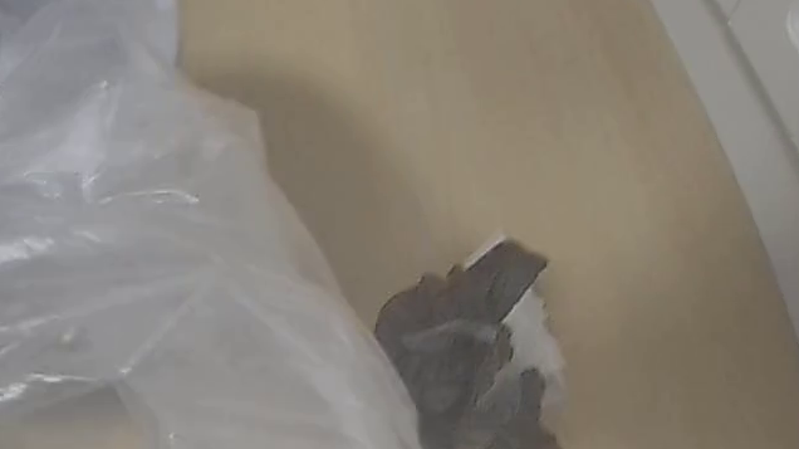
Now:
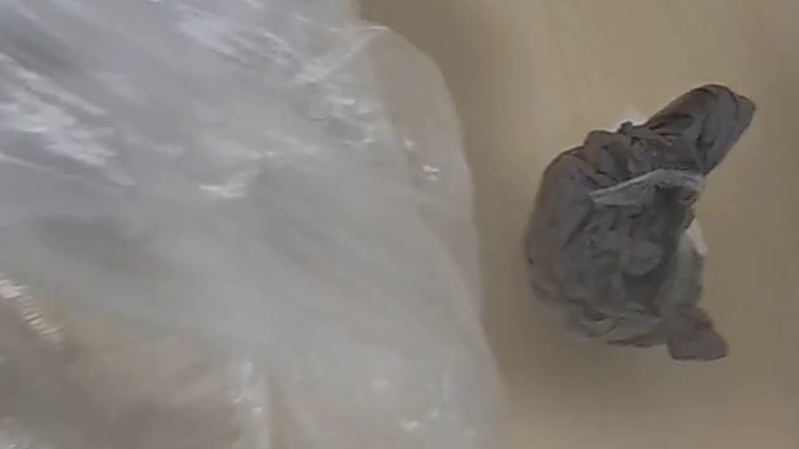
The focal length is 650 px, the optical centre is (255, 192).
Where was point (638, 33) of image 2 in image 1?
[522, 150]
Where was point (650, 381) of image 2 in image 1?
out of view
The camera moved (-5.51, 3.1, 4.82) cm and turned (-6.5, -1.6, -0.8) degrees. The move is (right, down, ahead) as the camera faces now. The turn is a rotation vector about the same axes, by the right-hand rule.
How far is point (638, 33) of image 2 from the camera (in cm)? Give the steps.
Same point in image 1: (522, 150)
Lens distortion: too large to triangulate
Depth ~ 41.6 cm
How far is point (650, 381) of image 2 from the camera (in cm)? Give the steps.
Same point in image 1: out of view, so can't triangulate
Depth ~ 31.6 cm
